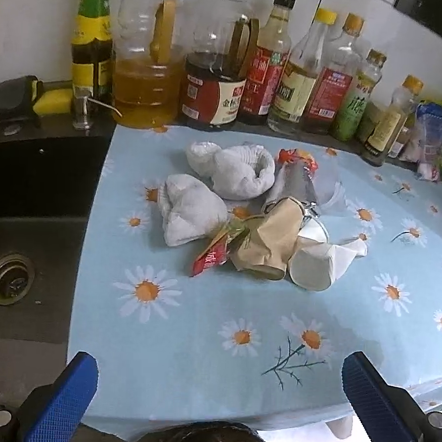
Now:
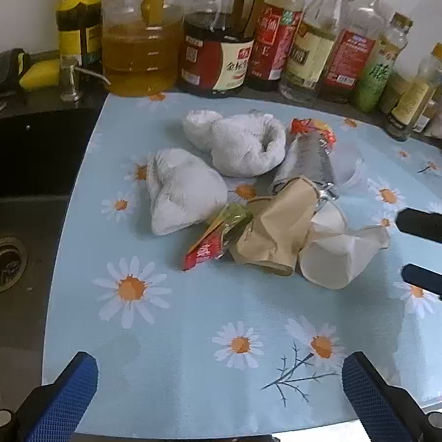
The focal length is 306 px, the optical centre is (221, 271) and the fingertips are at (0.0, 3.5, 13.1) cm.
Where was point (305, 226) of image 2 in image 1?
[293, 239]
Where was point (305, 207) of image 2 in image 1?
[293, 222]
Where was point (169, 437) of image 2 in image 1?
[182, 419]
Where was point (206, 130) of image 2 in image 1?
[208, 159]
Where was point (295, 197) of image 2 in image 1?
[285, 213]
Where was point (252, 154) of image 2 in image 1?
[247, 179]
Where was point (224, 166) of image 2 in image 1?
[224, 190]
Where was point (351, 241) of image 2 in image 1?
[332, 248]
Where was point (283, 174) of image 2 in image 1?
[273, 196]
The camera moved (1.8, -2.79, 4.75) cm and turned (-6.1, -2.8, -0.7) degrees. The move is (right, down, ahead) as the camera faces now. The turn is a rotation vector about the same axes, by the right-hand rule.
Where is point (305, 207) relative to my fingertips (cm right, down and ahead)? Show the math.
Match in image 1: (293, 222)
Lens distortion: small
With the camera's turn undone = (293, 222) rotated by (6.1, 2.8, 0.7) degrees = (312, 188)
Parallax in y = 188 - 207 = -19 px
Pixels from centre = 188 - 271 = -83 px
Depth = (focal length * move down - pixels from centre * move ahead) / parallax = (306 * (-2.79) - (-83) * 4.75) / (-19) = (-853.74 - (-394.25)) / (-19) = -459.49 / (-19) = 24.2 cm
Right of the camera: about 6.9 cm
Down from the camera: about -5.2 cm
Offset = (right, down, depth) - fingertips = (6.9, -5.2, 24.2) - (0.0, 3.5, 13.1) = (6.9, -8.7, 11.1) cm
Between the fingers? no
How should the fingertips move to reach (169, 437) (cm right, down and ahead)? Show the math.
Match in image 1: (182, 419)
Lens distortion: too large to triangulate
Estimated depth: about 20.7 cm
Right of the camera: about -4.0 cm
Down from the camera: about 12.8 cm
Offset = (right, down, depth) - fingertips = (-4.0, 12.8, 20.7) - (0.0, 3.5, 13.1) = (-4.0, 9.3, 7.6) cm
Between the fingers? no
